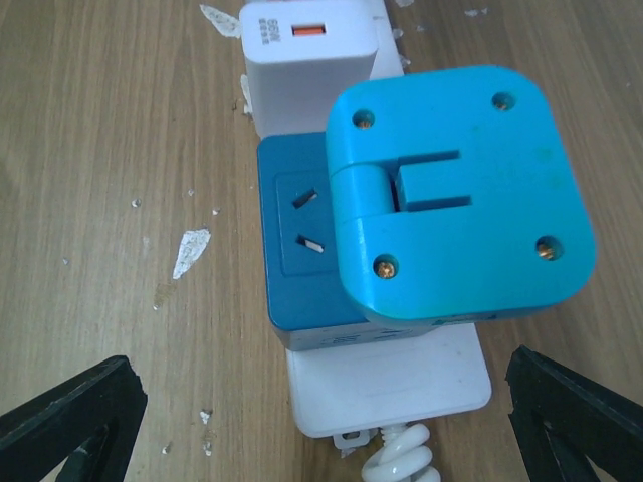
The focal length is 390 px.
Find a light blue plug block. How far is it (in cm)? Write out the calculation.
Pixel: (454, 190)
Edge pixels: (333, 210), (575, 182)
Apparent span = sqrt((575 - 333)^2 + (210 - 182)^2) = 244 px
True span ≈ 5.7 cm
Distance = focal length * true span / apparent span = 390 * 5.7 / 244 = 9.1 cm
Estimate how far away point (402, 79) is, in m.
0.104
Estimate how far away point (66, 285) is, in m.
0.186
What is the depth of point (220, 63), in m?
0.237
